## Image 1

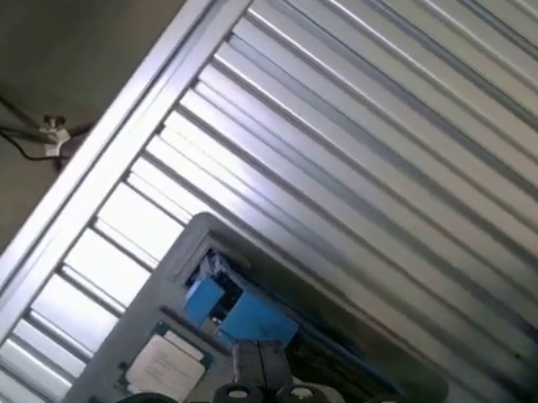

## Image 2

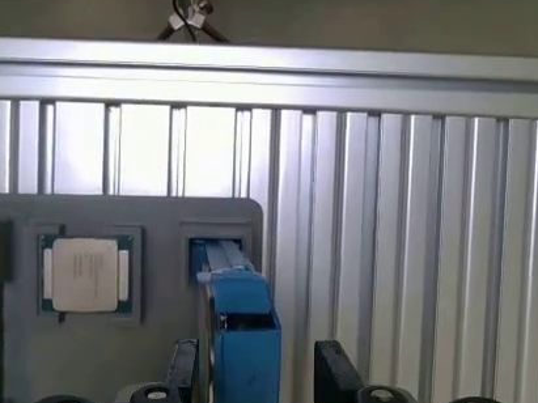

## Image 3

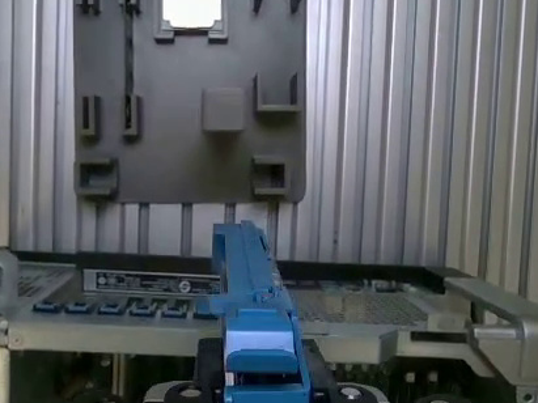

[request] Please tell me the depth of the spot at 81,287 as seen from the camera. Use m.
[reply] ~0.432 meters.
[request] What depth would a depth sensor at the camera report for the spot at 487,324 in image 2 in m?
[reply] ~0.334 meters.
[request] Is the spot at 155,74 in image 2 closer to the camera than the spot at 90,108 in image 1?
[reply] Yes.
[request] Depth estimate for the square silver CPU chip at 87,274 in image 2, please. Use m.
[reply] ~0.284 meters.
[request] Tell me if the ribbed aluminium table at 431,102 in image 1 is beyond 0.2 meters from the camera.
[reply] Yes.
